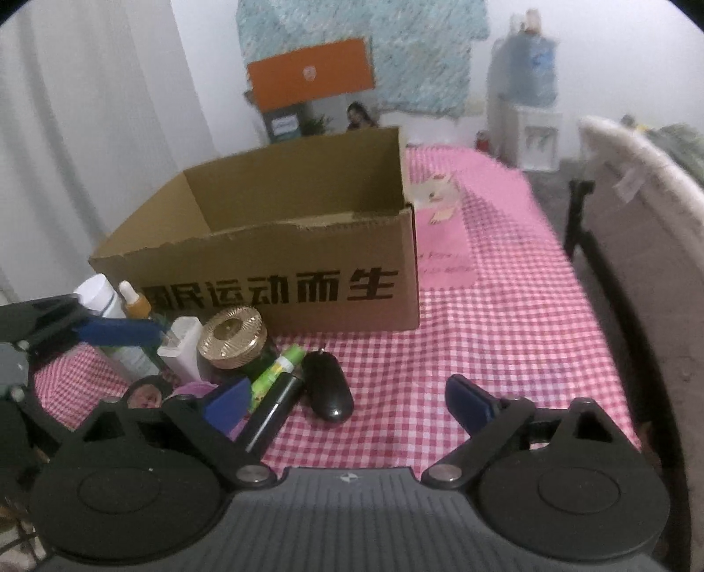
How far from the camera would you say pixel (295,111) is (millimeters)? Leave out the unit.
1038
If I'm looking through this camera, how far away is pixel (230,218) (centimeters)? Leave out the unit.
43.8
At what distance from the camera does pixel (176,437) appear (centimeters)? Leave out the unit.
7.0
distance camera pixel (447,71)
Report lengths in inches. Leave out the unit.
52.8
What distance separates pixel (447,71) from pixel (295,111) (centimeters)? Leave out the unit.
90.8
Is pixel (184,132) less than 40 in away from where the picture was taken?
no
